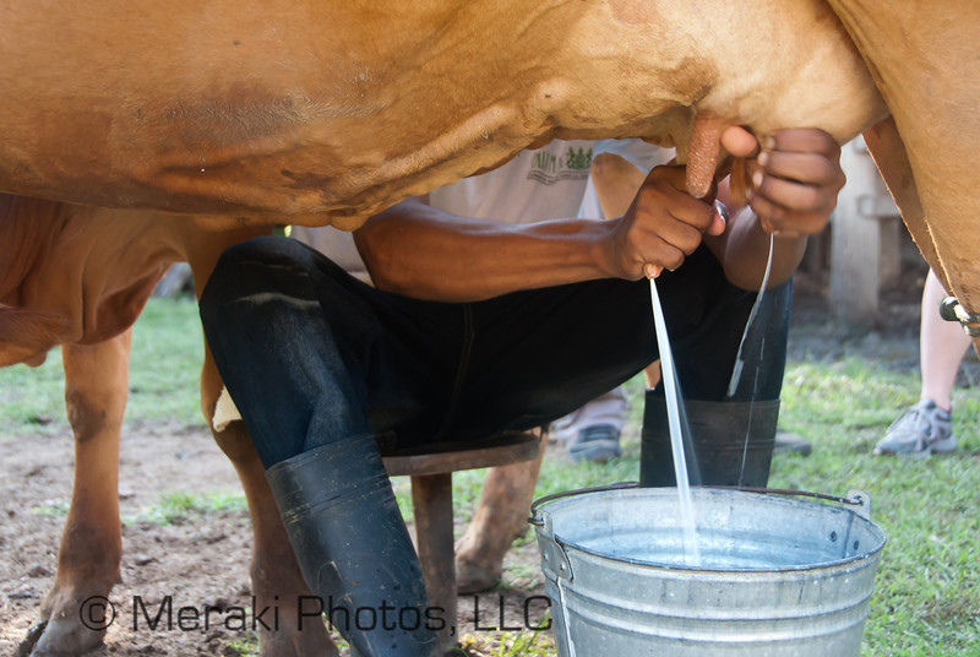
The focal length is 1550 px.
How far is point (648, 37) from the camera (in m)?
1.34
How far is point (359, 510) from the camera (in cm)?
157.3
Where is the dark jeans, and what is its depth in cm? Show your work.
Position in the image: (446, 351)
Edge pixels: (216, 356), (784, 341)
Apparent size = √((784 - 216)² + (356 - 341)²) = 568 px
Real size ≈ 66.9 cm
Depth = focal length · real size / apparent size = 1550 · 66.9 / 568 = 182.6 cm
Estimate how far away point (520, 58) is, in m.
1.39
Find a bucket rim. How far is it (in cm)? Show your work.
Position in the image: (697, 568)
Edge pixels: (528, 519), (886, 541)
Apparent size = √((886 - 528)² + (541 - 519)²) = 359 px
Real size ≈ 34.6 cm
Depth = focal length · real size / apparent size = 1550 · 34.6 / 359 = 149.4 cm
